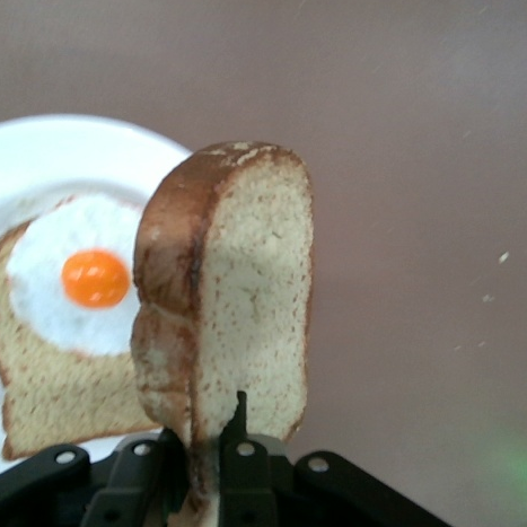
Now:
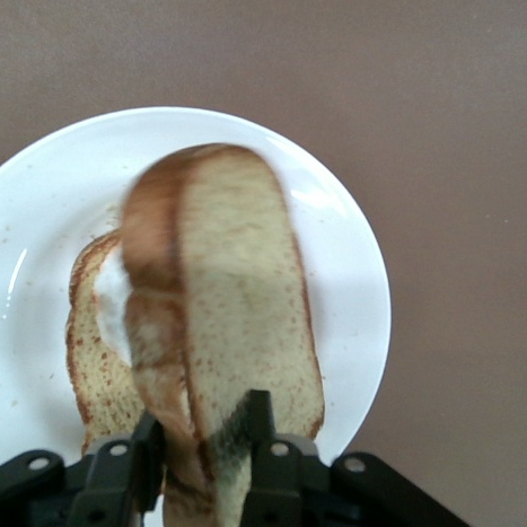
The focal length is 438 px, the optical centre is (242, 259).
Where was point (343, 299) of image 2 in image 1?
hidden
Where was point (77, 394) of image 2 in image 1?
out of view
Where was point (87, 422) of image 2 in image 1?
[6, 386]
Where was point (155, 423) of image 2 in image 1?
on the gripper
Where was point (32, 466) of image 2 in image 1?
on the gripper
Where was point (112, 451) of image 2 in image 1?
on the gripper
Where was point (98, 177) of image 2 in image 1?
[14, 175]
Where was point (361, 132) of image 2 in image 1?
hidden
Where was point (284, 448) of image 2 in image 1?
on the gripper
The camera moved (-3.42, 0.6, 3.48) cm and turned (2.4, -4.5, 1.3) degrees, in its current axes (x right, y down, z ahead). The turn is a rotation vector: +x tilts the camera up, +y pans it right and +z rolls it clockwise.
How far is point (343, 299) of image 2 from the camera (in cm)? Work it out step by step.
In image 1: hidden, so can't triangulate
Depth by eye ≈ 23.2 cm
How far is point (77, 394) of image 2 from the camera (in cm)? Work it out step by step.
In image 1: out of view, so can't triangulate
Depth by eye ≈ 18.8 cm
